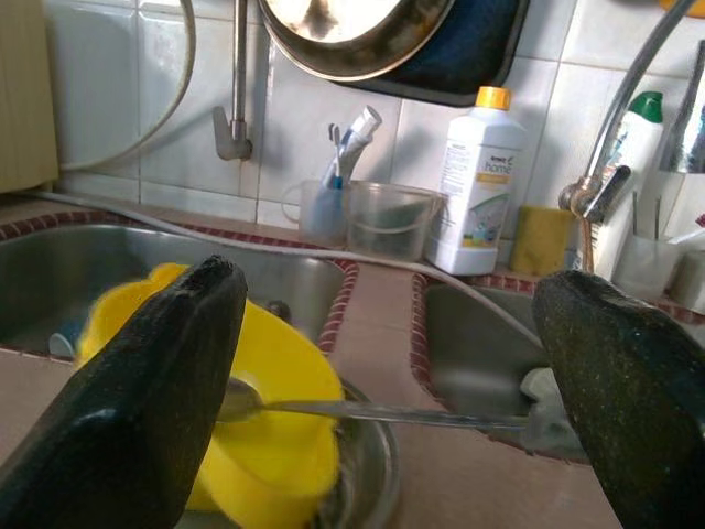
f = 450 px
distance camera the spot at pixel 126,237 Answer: 24.0 inches.
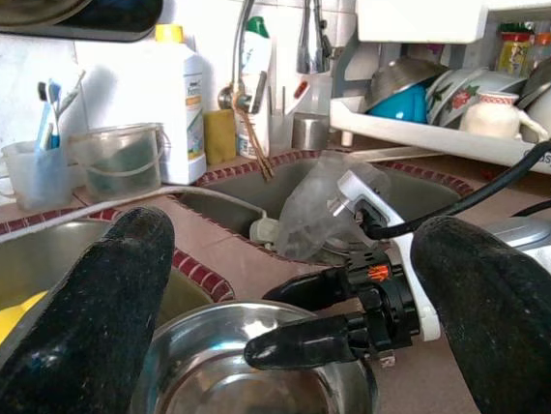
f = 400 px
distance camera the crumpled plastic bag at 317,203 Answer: 28.4 inches.
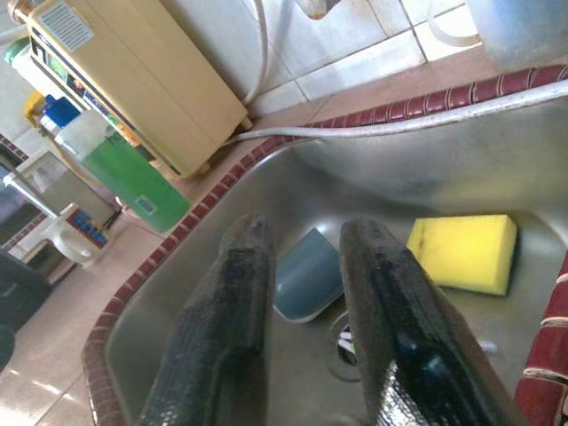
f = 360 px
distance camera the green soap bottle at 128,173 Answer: 17.4 inches.
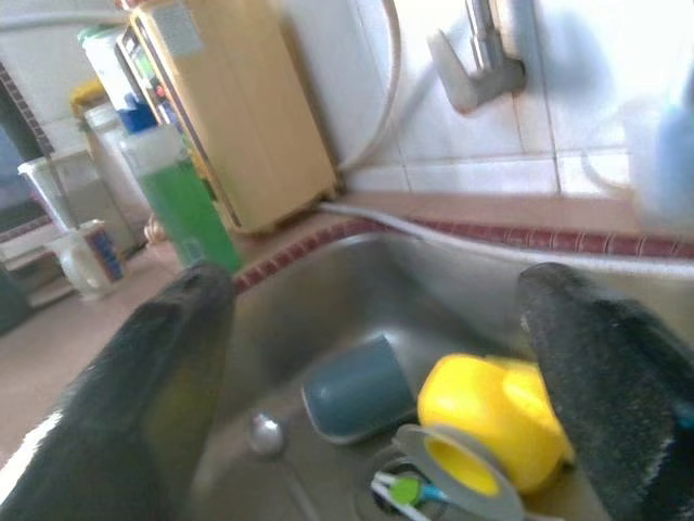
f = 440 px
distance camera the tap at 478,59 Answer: 13.2 inches.
